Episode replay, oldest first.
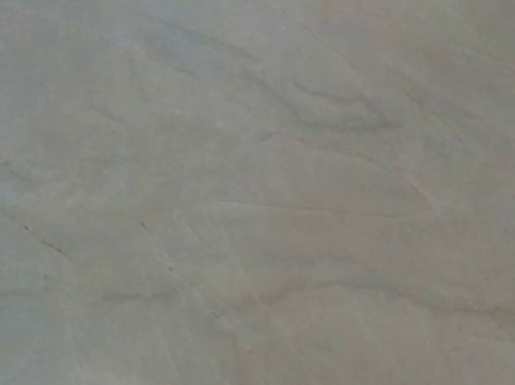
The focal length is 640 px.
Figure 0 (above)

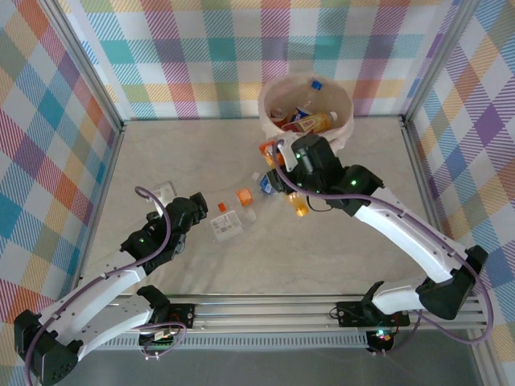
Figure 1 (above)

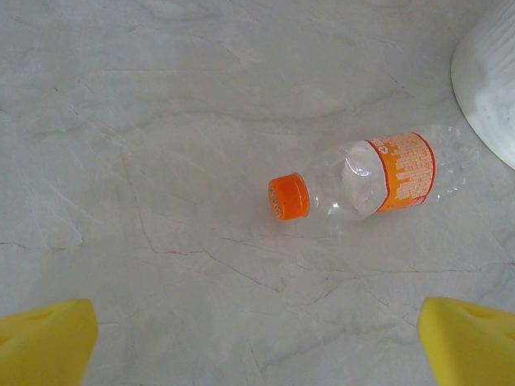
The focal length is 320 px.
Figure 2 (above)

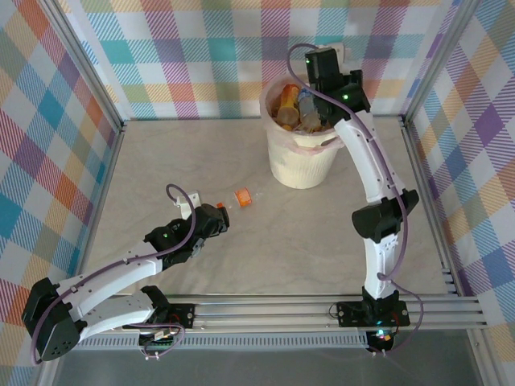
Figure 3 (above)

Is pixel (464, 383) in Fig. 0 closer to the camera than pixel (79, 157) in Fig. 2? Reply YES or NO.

NO

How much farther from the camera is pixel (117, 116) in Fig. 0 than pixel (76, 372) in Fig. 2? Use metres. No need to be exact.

0.28 metres

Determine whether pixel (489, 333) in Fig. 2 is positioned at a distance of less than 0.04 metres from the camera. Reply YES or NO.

NO

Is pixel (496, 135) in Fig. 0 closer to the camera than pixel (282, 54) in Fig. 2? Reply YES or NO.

NO

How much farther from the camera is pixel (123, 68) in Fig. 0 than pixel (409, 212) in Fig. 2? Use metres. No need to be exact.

0.11 metres

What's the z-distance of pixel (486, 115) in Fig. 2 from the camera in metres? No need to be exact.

0.31 metres

